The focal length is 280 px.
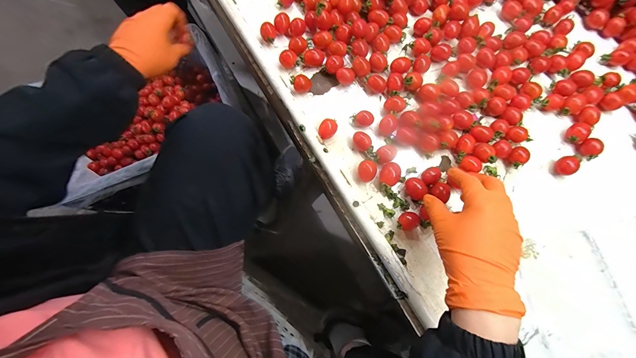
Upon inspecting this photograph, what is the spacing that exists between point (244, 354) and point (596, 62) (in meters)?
0.68

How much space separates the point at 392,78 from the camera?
1.317 ft

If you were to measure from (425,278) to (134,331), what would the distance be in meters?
0.31

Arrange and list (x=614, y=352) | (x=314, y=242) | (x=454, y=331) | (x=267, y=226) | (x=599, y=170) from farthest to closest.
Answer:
(x=314, y=242) → (x=267, y=226) → (x=599, y=170) → (x=614, y=352) → (x=454, y=331)

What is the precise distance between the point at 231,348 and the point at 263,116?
2.058 feet

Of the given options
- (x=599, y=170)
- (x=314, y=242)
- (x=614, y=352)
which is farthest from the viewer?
(x=314, y=242)

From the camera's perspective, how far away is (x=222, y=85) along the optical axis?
0.64 meters

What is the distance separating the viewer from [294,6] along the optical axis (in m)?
0.45

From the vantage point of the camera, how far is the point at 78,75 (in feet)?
1.01

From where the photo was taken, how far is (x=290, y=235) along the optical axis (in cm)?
109.9

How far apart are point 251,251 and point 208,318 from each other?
0.70 meters

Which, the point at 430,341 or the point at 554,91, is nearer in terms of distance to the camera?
the point at 430,341

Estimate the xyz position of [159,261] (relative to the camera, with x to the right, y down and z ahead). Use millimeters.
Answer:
(-204, 106, 357)

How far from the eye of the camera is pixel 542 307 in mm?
346

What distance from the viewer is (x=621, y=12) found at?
1.414 ft

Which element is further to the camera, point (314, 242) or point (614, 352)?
point (314, 242)

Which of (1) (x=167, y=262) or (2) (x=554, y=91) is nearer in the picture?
(1) (x=167, y=262)

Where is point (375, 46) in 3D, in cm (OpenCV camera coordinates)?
(8.7, -20.0, 41.9)

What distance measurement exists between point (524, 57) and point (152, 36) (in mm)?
527

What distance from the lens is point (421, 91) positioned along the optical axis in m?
0.40

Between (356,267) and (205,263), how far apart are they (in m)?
0.44

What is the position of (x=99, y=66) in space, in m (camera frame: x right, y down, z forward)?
(-0.255, -0.131, 0.322)

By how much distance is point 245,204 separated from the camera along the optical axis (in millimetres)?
384
